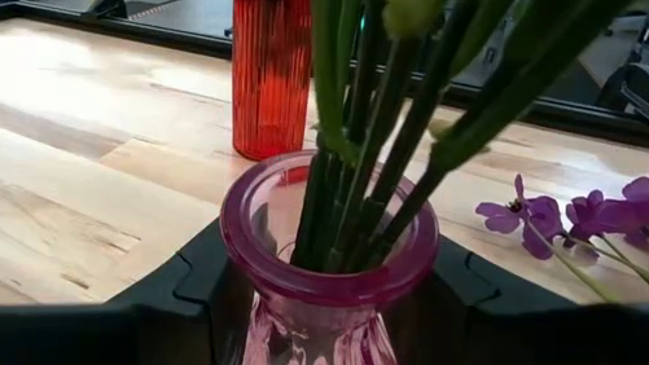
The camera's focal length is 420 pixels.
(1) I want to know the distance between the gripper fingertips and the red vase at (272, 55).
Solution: Around 0.166 m, I'd say.
